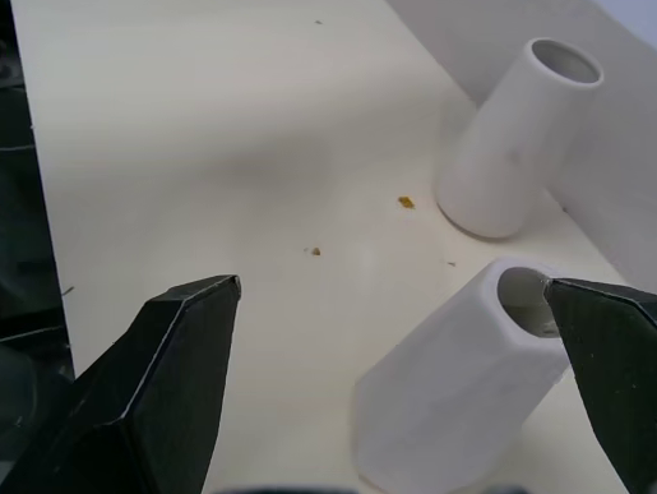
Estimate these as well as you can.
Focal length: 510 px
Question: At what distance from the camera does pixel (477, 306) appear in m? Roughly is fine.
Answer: 0.18

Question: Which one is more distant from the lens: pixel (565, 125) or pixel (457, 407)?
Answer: pixel (565, 125)

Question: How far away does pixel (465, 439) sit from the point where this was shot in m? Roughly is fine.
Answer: 0.21

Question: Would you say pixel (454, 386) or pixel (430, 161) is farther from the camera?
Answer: pixel (430, 161)

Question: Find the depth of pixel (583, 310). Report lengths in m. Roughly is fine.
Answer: 0.09

